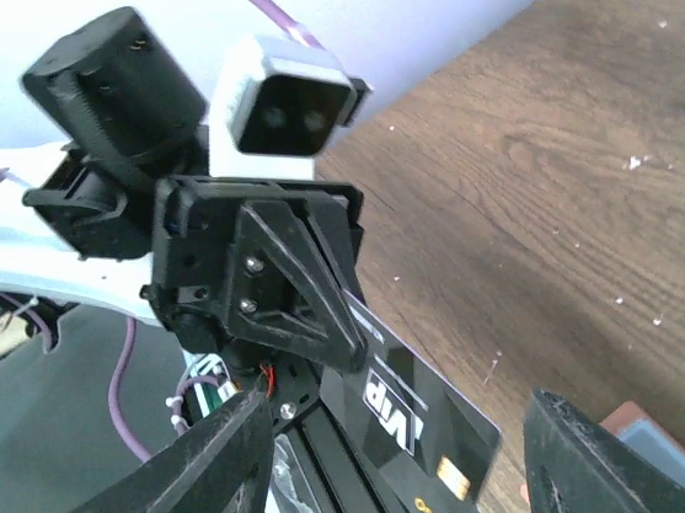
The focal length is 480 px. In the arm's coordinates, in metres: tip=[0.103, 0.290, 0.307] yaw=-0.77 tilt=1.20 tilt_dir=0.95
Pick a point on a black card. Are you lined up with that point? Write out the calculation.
Black card: at (431, 443)
Where the gripper would land, going straight down: (473, 500)
Gap right in the image ≈ -0.012 m
Gap up in the image ≈ 0.018 m
Image right, in the arm's axes = (cos(yaw), sin(yaw)) = (cos(-0.77), sin(-0.77)) = (0.718, -0.696)
Image up, in the arm's axes = (-sin(yaw), cos(yaw)) = (0.696, 0.718)
Move = gap right * image right + gap up * image up = -0.012 * (0.718, -0.696) + 0.018 * (0.696, 0.718) = (0.004, 0.021) m
Goal = tip + move = (0.103, 0.290) + (0.004, 0.021) = (0.107, 0.311) m
Distance to move = sqrt(0.004^2 + 0.021^2) = 0.021 m
Lined up (within 0.02 m)? 0.021 >= 0.02, so no
